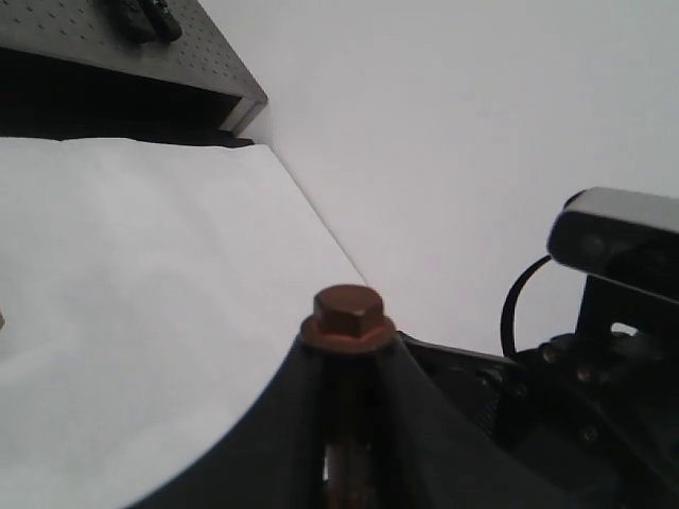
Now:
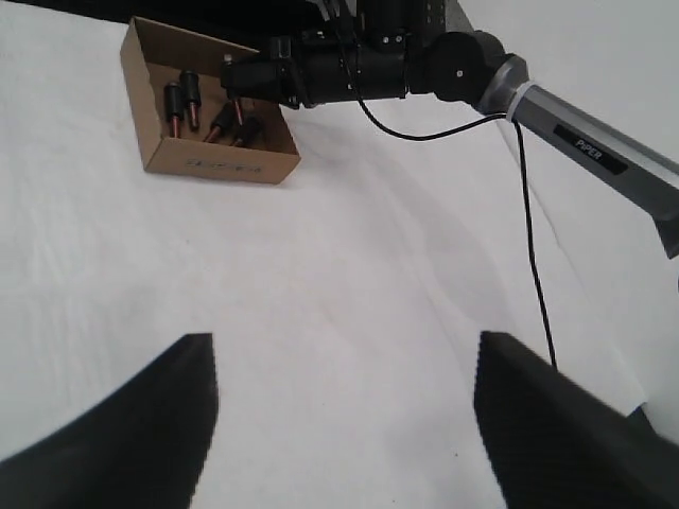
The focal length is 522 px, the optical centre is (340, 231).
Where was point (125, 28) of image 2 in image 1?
out of view
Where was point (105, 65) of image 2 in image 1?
out of view
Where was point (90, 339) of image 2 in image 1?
out of view
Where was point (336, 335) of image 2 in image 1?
out of view
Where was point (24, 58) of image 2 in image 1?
out of view
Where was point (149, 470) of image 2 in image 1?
on the gripper
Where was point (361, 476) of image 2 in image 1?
out of view
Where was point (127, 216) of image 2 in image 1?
out of view
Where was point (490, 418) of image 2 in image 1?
on the gripper
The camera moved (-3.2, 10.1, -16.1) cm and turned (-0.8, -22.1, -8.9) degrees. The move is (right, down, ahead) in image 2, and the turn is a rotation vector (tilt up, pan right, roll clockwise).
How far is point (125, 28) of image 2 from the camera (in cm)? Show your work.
Same point in image 1: out of view, so can't triangulate
Estimated depth ≈ 54.8 cm
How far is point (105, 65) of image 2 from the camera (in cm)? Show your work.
Same point in image 1: out of view, so can't triangulate
Estimated depth ≈ 50.9 cm
